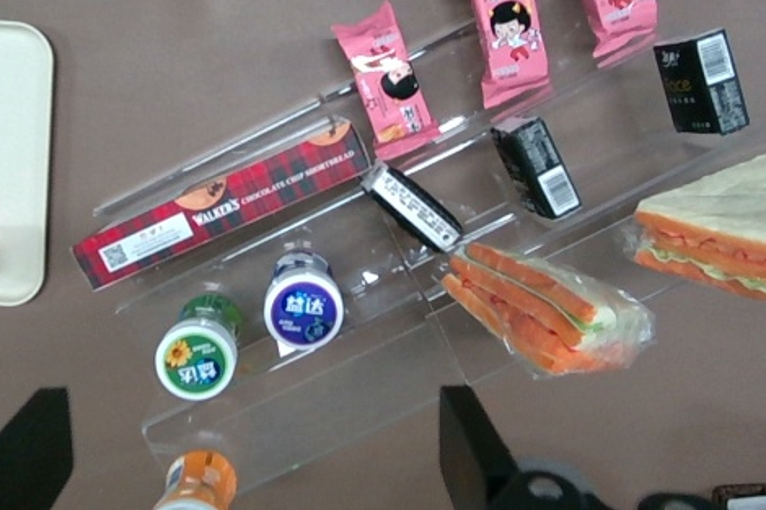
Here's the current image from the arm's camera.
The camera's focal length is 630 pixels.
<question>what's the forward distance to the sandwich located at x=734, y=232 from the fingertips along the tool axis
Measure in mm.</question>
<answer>221 mm.</answer>
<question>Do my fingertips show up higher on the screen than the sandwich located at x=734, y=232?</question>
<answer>No.</answer>
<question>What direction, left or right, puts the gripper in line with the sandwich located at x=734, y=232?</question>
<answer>Right.</answer>
